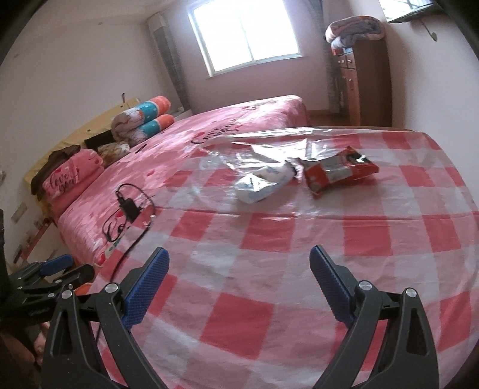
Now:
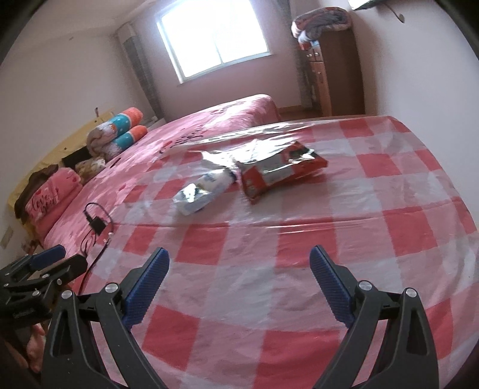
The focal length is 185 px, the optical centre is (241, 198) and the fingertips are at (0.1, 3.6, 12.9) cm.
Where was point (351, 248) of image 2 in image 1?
[401, 243]
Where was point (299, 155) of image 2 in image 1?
[353, 159]
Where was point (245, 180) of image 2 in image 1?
[308, 176]
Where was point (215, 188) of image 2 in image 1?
[279, 180]
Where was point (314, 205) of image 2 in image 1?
[370, 205]
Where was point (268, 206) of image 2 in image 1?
[331, 201]
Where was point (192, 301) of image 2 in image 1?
[264, 287]
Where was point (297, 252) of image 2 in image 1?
[360, 243]
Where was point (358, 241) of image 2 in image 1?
[406, 237]
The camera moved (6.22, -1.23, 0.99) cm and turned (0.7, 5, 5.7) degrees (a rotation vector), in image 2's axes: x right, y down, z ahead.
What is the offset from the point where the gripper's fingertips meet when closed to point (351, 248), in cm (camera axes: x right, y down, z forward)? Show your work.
In image 1: (401, 243)
Lens distortion: too large to triangulate
Depth ≈ 13.9 cm
Right of the camera ≈ 9.8 cm
Down from the camera ≈ 4.5 cm
From the fingertips = (right, down, depth) − fingertips = (9.8, 4.5, 13.9) − (0.1, 3.6, 12.9) = (9.7, 0.9, 1.0) cm
Between the fingers? no
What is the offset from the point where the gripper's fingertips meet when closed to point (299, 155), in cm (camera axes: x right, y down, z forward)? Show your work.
In image 1: (353, 159)
Lens distortion: too large to triangulate
Depth ≈ 24.0 cm
Right of the camera ≈ 7.9 cm
Down from the camera ≈ -5.9 cm
From the fingertips = (right, down, depth) − fingertips = (7.9, -5.9, 24.0) − (0.1, 3.6, 12.9) = (7.8, -9.5, 11.1) cm
Between the fingers? no
